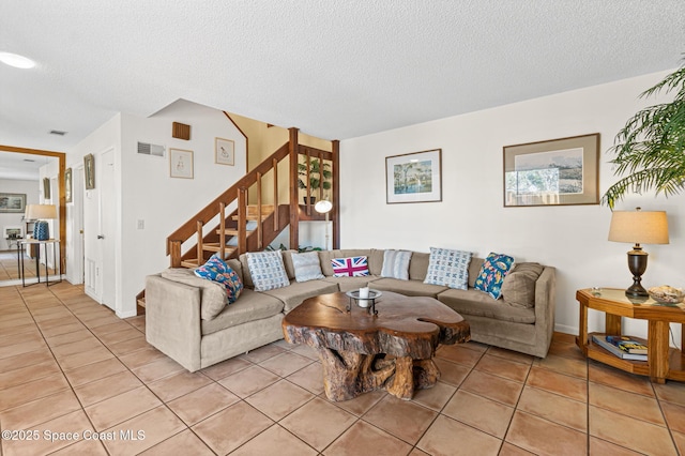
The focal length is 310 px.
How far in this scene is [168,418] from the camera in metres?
1.87

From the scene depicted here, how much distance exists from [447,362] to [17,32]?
3.93m

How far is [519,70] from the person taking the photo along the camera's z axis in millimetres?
2656

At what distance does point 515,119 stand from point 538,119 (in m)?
0.22

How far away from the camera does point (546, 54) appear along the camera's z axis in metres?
2.40

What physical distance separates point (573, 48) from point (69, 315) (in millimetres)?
5773

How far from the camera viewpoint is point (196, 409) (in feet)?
6.41

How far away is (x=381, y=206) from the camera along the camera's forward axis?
4605mm

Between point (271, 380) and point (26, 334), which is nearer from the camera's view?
point (271, 380)

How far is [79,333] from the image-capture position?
10.6 ft

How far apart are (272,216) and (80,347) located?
2361 millimetres

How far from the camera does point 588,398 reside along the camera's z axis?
205 cm

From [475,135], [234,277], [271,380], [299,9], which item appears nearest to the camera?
[299,9]

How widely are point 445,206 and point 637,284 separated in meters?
1.93

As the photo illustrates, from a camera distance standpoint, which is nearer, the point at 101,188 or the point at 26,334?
the point at 26,334

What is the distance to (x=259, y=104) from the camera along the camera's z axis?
340 cm

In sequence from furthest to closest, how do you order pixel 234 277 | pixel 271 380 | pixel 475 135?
1. pixel 475 135
2. pixel 234 277
3. pixel 271 380

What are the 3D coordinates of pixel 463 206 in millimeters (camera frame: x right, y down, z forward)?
(1477, -267, 3818)

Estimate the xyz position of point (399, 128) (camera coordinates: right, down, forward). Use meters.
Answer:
(0.80, -1.38, 4.38)

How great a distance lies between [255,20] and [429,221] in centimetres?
299

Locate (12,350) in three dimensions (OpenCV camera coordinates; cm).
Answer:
(-296, 110, 282)

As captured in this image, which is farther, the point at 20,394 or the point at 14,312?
the point at 14,312

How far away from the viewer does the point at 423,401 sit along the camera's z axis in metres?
2.03
